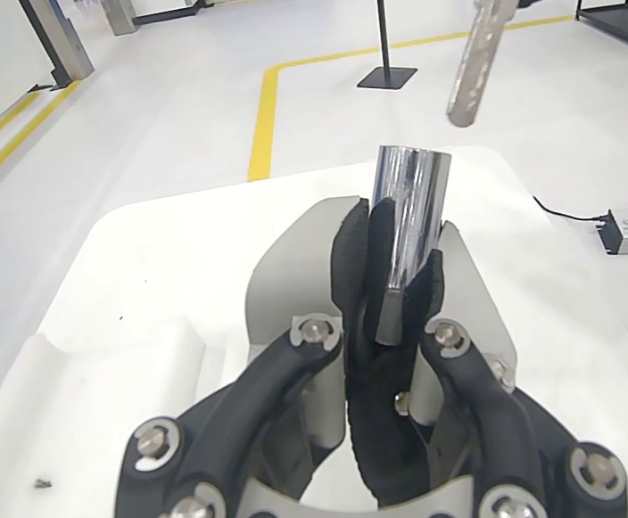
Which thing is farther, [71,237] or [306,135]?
[306,135]

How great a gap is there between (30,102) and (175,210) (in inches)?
136.01

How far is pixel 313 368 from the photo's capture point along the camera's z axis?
91mm

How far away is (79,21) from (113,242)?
493.0 cm

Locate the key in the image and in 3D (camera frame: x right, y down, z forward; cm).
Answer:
(475,58), at (3.8, -4.7, 9.4)

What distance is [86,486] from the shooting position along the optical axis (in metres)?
0.35

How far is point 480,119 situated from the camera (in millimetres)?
1919

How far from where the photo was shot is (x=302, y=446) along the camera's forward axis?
0.09m

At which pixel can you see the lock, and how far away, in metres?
(411, 201), 0.113 metres

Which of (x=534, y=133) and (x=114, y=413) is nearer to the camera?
(x=114, y=413)

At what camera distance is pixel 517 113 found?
1884mm

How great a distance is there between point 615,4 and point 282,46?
240.5 centimetres

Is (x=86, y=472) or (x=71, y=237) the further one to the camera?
(x=71, y=237)

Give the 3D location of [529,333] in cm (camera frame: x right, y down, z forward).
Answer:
(19.6, 6.8, 37.4)

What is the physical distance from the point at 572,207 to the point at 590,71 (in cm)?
118.2

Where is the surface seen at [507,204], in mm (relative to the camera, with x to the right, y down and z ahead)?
(237, -66, 502)

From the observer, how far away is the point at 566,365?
0.34 m

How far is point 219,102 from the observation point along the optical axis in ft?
8.55

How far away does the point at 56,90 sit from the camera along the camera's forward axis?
3428 millimetres
